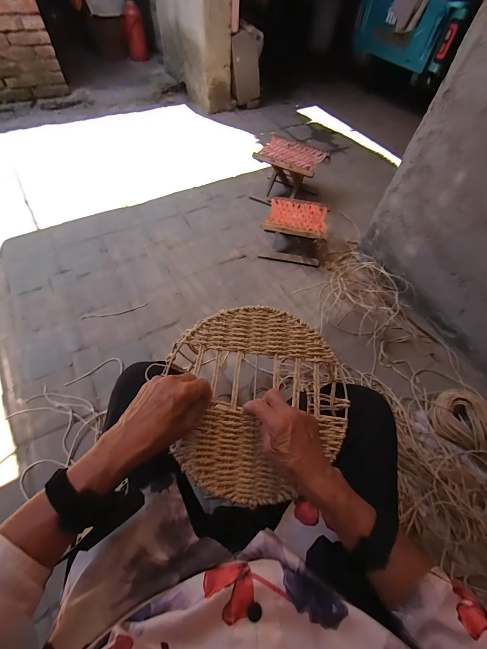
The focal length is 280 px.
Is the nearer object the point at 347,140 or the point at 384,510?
the point at 384,510

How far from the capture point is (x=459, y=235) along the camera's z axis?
37.57 inches

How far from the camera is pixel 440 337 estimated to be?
1.17 meters

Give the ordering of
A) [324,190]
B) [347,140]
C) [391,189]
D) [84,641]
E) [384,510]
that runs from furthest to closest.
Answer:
[347,140], [324,190], [391,189], [384,510], [84,641]

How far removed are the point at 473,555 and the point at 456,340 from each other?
70.5cm

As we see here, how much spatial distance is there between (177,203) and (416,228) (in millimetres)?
1138

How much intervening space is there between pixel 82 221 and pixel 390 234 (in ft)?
4.72

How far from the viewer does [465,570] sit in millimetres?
737

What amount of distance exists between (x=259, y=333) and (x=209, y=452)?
19.2cm

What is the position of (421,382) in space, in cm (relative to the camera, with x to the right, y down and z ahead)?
(67.3, 22.1, 106.4)

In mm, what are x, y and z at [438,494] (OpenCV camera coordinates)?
(555, 484, 798)

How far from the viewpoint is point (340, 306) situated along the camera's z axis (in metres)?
1.22

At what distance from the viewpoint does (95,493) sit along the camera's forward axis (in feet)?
0.92

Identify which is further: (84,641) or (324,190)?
(324,190)

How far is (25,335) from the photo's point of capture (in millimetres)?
1047

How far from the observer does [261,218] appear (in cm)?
146.6

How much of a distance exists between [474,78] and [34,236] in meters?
1.68

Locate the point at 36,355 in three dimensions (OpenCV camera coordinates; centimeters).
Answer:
(-75.0, 11.3, 101.5)

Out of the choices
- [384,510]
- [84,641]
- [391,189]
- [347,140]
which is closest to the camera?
[84,641]

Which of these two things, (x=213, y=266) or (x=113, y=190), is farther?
(x=113, y=190)

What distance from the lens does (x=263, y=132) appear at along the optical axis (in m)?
2.12

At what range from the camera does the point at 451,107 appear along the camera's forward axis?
2.702 feet

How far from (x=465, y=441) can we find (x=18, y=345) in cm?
156.0
